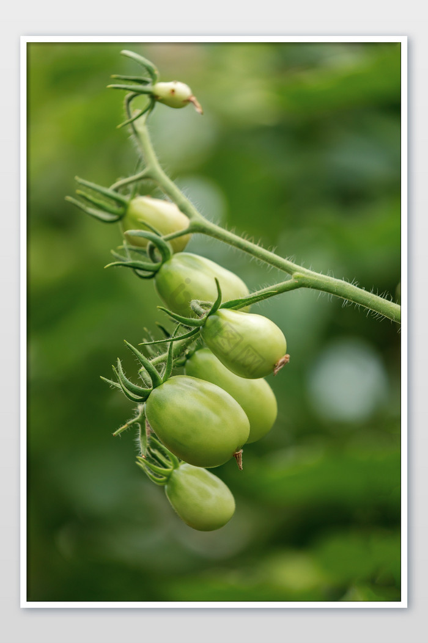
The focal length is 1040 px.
- the tomato with dried blossom end at (x=197, y=421)_width: 30 mm
- the cluster of green tomatoes at (x=195, y=344)_width: 64 mm
- the tomato with dried blossom end at (x=197, y=421) z distance from camera: 387 mm
- length estimate for the cluster of green tomatoes at (x=195, y=344): 188 mm
- range the tomato with dried blossom end at (x=197, y=421) to the cluster of green tomatoes at (x=195, y=344): 46 mm
- the cluster of green tomatoes at (x=195, y=344) distance from viewpoint: 423 mm
